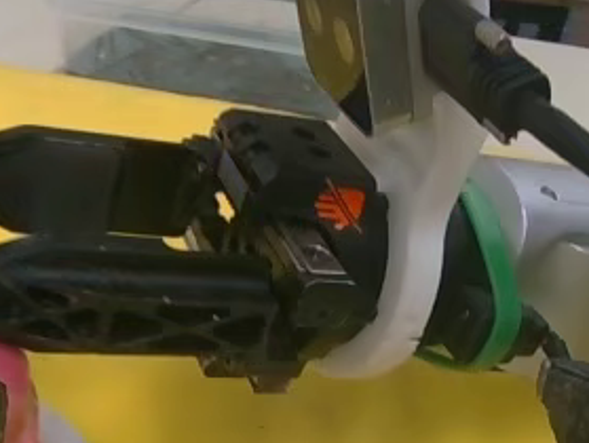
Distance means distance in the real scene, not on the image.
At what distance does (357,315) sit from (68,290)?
6.8 cm

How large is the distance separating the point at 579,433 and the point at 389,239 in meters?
0.103

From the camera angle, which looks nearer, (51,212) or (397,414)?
(51,212)

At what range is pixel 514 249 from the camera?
8.51 inches

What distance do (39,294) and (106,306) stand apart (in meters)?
0.014

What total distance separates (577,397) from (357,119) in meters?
0.096

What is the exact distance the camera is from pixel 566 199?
22.2cm

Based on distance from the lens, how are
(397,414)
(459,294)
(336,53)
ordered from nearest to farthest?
(336,53)
(459,294)
(397,414)

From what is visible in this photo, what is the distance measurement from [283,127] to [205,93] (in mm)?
293

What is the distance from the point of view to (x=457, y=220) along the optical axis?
0.689ft

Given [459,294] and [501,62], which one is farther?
[459,294]

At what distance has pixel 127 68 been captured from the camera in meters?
0.490

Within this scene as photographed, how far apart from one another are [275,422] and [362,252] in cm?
8.8

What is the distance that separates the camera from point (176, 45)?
47.4 centimetres

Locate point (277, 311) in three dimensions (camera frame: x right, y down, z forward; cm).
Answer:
(-0.4, 2.0, 18.4)

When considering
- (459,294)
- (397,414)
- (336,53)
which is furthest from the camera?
(397,414)

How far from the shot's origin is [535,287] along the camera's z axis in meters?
0.224

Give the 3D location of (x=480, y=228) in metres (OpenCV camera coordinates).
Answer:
(0.045, 0.002, 0.209)

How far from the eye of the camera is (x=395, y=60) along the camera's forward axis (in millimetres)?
166

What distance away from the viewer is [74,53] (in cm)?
49.5

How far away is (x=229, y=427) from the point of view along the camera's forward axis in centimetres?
25.2

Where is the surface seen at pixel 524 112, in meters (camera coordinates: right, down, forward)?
(0.036, -0.017, 0.141)

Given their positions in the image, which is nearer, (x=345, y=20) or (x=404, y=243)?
(x=345, y=20)
